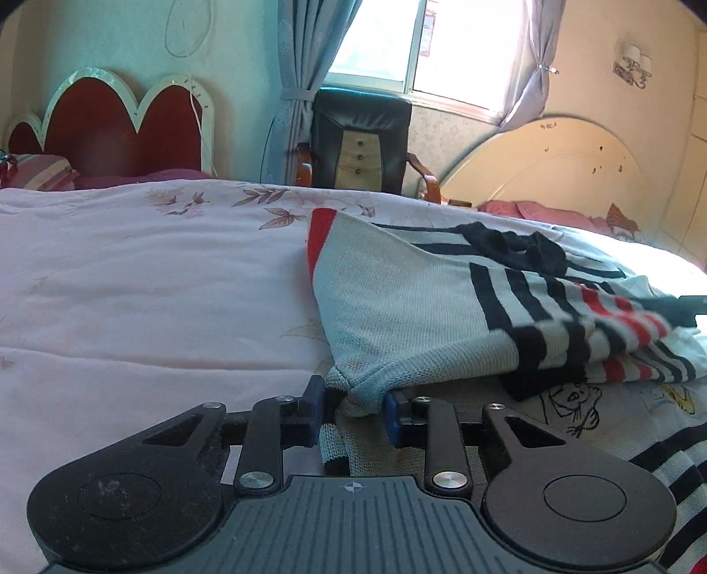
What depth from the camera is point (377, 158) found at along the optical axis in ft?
4.624

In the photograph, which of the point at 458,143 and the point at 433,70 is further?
the point at 458,143

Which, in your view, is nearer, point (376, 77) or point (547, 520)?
point (547, 520)

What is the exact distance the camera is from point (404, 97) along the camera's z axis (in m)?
1.397

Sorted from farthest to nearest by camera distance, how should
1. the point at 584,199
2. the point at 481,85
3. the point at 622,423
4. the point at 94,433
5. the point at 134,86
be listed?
the point at 584,199
the point at 481,85
the point at 134,86
the point at 622,423
the point at 94,433

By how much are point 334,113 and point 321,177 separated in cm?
30.3

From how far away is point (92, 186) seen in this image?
3.703 feet

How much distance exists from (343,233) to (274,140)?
1327 millimetres

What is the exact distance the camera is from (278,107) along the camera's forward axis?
1.254 metres

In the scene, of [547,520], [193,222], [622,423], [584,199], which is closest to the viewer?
[547,520]

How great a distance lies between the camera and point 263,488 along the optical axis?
0.060m

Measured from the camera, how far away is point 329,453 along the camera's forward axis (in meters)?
0.127

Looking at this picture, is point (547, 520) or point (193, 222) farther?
point (193, 222)

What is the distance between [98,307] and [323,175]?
1349 mm

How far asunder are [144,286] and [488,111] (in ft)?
6.084

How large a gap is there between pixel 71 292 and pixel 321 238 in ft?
0.677

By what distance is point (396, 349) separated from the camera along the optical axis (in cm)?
16.1

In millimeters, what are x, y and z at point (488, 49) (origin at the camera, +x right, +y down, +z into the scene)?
(711, -1362, 1247)

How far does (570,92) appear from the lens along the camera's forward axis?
1.305 metres

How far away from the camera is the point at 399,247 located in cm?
23.7

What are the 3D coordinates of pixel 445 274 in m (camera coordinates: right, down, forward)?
(0.065, -0.023, 0.228)

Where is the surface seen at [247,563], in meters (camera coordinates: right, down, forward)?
(-0.018, 0.044, 0.042)

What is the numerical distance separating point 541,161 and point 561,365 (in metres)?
1.895
